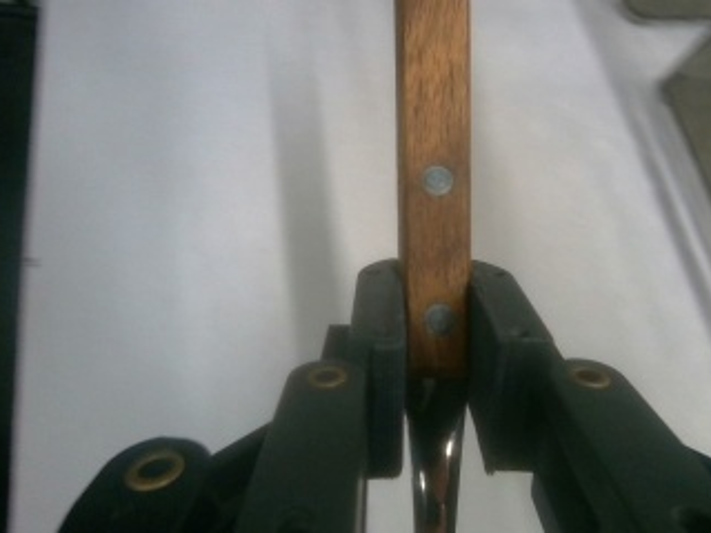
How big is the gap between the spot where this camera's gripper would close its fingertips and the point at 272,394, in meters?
0.06

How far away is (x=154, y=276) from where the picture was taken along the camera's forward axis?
146 mm

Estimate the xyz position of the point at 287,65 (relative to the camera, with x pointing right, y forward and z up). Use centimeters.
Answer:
(-2.4, 17.8, 7.3)

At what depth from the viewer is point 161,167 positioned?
0.515 ft

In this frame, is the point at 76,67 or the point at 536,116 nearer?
the point at 76,67

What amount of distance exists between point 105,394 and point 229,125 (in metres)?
0.09

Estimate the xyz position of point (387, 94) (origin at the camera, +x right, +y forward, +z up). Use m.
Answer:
(0.012, 0.180, 0.065)

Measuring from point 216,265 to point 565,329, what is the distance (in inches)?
4.55

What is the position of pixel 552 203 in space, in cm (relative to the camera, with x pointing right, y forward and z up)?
(7.3, 17.5, 2.4)

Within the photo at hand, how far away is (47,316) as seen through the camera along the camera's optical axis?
5.43 inches

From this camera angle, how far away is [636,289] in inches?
6.64

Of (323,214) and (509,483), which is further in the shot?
(323,214)

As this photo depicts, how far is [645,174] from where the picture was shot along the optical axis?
186mm

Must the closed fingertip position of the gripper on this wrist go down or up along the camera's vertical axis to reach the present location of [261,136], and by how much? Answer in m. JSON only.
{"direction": "up", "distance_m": 0.051}

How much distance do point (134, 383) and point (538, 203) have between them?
14.5 cm

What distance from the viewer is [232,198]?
0.16 meters

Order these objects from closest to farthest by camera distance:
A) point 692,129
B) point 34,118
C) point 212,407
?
point 212,407
point 34,118
point 692,129

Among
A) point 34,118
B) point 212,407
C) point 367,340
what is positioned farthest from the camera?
point 34,118

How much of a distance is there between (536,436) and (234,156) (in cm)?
13.0

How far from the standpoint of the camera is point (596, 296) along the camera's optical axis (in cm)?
16.5

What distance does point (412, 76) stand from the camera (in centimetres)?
7.8

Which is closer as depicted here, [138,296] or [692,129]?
[138,296]

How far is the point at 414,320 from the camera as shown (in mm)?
82

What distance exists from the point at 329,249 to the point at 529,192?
0.08m

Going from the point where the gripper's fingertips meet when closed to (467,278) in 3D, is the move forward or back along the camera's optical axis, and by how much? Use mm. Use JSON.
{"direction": "back", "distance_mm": 30}

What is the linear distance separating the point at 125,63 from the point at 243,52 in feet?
0.13

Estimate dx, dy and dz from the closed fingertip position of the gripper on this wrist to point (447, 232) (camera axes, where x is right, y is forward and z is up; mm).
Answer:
(-1, -32, 12)
